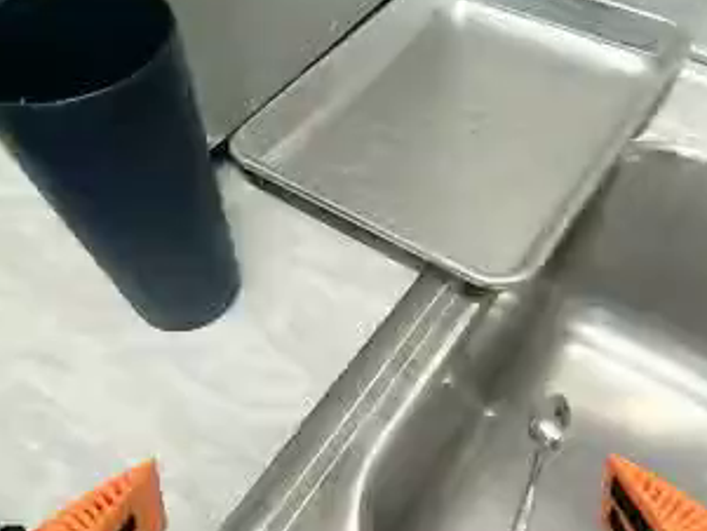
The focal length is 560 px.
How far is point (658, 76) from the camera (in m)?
0.44
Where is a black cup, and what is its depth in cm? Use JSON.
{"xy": [71, 69], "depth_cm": 26.1}
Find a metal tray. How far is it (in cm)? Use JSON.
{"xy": [459, 128], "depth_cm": 43.2}
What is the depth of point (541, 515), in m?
0.49
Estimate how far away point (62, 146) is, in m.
0.21
